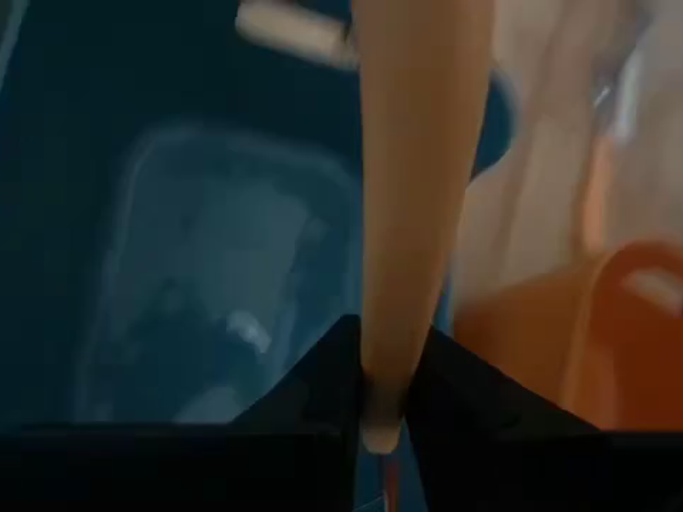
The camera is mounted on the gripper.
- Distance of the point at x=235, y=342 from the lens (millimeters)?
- Roughly 255 mm.
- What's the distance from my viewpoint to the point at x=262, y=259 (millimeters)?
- The depth is 267 mm.
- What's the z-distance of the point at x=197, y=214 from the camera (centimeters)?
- Roughly 25.7 cm from the viewpoint.
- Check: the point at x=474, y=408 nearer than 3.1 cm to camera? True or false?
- False.
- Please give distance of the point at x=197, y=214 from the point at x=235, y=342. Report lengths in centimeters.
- Around 7.4 cm.
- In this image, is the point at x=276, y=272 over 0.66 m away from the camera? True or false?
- False.
